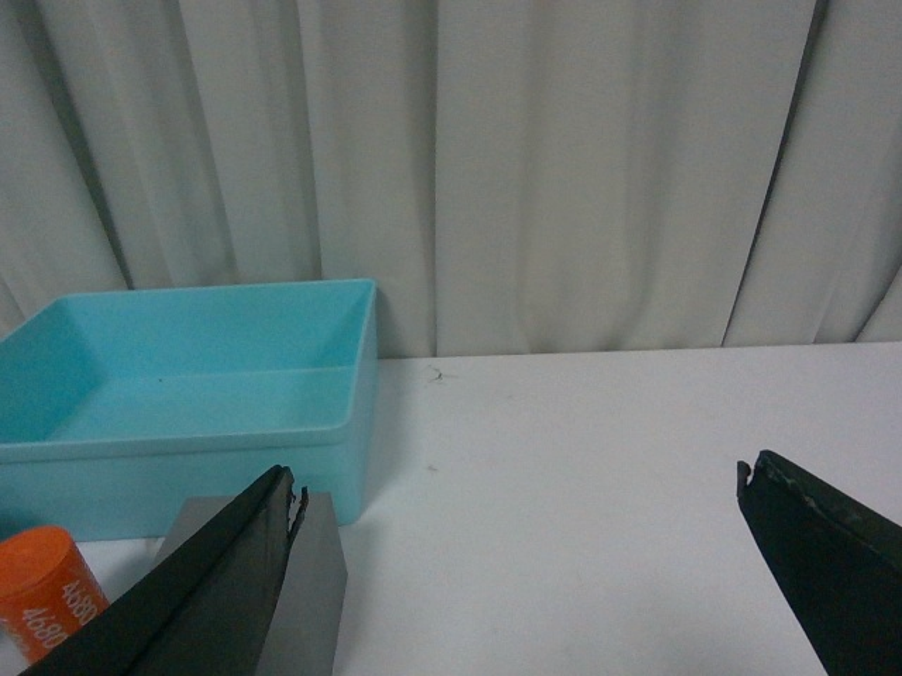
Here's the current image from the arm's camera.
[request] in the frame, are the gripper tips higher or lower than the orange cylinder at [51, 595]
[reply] higher
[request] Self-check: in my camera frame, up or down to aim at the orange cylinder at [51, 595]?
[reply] down
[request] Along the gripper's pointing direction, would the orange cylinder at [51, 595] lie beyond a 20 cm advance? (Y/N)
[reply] N
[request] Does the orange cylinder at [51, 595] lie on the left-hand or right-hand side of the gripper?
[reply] left
